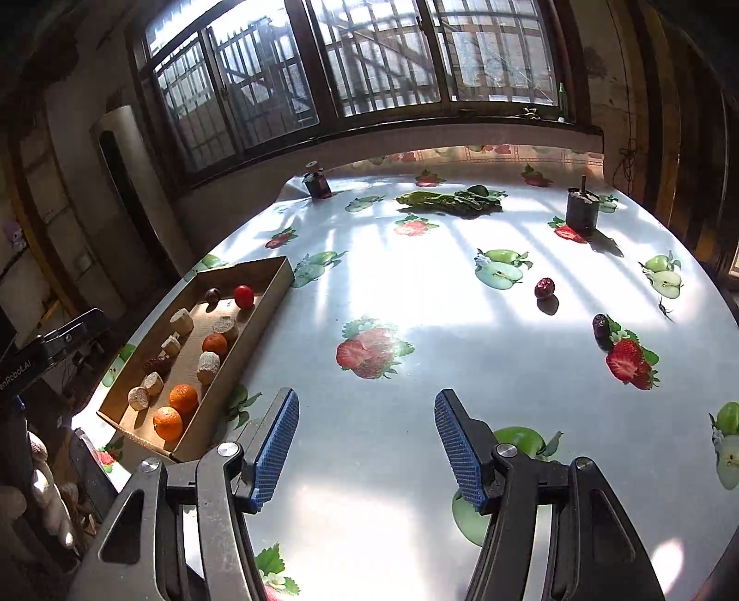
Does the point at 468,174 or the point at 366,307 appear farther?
the point at 468,174

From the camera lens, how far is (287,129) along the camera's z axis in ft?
4.402

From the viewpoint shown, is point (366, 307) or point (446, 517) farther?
point (366, 307)

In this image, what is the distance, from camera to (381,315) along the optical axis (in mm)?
299

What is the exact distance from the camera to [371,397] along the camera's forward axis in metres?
0.229

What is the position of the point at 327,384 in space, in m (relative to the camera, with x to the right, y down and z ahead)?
(-0.034, 0.058, 0.249)

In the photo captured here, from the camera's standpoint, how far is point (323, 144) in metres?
1.209

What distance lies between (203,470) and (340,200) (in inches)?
25.68

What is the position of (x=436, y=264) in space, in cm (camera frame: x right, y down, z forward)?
(9.0, -6.9, 34.6)

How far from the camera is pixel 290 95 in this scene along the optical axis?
1.166 metres

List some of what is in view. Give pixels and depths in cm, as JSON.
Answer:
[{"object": "tomato", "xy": [244, 296], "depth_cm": 35.2}, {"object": "cardboard tray", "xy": [273, 296], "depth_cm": 34.0}, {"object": "tabletop", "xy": [416, 300], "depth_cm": 30.5}]

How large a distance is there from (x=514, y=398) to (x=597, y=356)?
3.92 inches

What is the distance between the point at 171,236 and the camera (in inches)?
62.63

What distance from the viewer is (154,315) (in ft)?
1.304

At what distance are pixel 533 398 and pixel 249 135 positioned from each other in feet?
6.291

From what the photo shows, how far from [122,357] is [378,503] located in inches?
17.71

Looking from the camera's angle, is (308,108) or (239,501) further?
(308,108)

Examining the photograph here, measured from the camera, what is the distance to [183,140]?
144.9 cm
